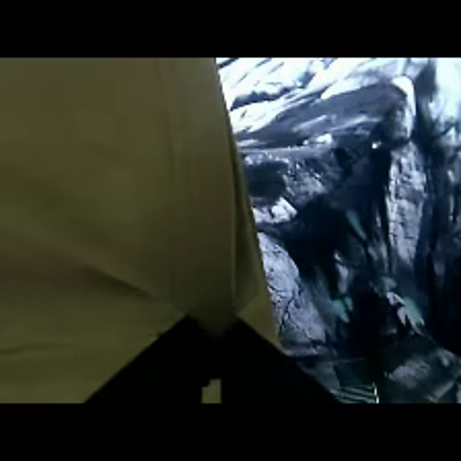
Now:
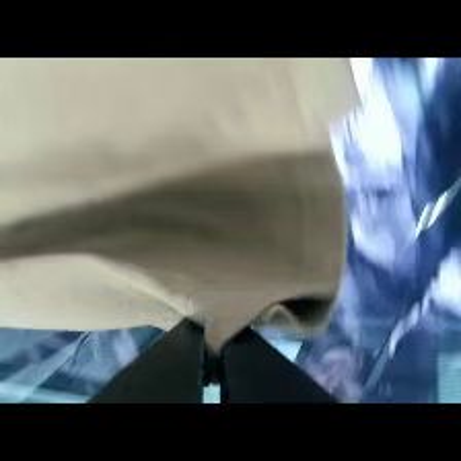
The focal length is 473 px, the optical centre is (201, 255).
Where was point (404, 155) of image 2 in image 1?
[327, 331]
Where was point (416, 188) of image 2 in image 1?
[338, 354]
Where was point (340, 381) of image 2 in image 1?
out of view
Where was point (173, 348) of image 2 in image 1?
on the gripper
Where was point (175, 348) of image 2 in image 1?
on the gripper
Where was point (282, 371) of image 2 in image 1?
on the gripper
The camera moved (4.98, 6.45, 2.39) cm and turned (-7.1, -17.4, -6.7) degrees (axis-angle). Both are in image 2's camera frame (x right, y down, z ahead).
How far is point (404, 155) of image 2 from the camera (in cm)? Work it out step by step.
In image 1: (327, 331)
Lens distortion: small
With the camera's turn undone = (327, 331) rotated by (7.1, 17.4, 6.7) degrees = (488, 303)
Shift in y = 303 − 155 = 148 px
Pixels from centre = 303 − 255 = 48 px
Depth = (focal length × move down − pixels from centre × move ahead) / shift = (473 × 6.45 − 48 × 2.39) / 148 = (3050.85 − 114.72) / 148 = 2936.13 / 148 = 19.8 cm
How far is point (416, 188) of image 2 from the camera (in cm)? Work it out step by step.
In image 1: (338, 354)
Lens distortion: small
With the camera's turn undone = (338, 354) rotated by (7.1, 17.4, 6.7) degrees = (498, 330)
Shift in y = 330 − 188 = 142 px
Pixels from centre = 330 − 255 = 75 px
Depth = (focal length × move down − pixels from centre × move ahead) / shift = (473 × 6.45 − 75 × 2.39) / 142 = (3050.85 − 179.25) / 142 = 2871.6 / 142 = 20.2 cm
